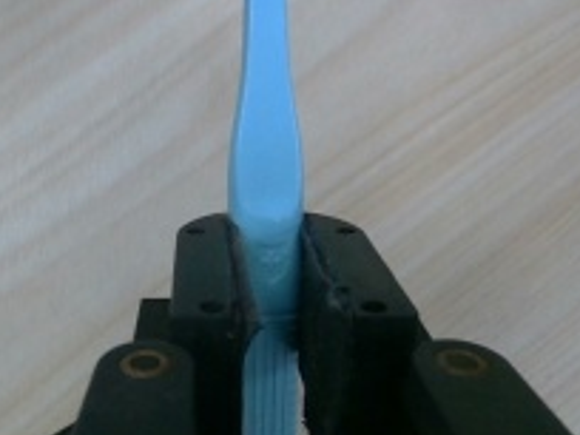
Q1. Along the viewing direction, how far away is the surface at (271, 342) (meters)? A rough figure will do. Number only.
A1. 0.09

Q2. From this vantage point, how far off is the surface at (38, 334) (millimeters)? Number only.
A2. 148

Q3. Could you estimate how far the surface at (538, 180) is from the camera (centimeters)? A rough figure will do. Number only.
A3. 17

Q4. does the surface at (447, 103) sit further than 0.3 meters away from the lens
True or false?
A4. false

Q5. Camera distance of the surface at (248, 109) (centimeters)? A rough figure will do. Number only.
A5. 8

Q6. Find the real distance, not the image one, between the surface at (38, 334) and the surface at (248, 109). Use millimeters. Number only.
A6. 97

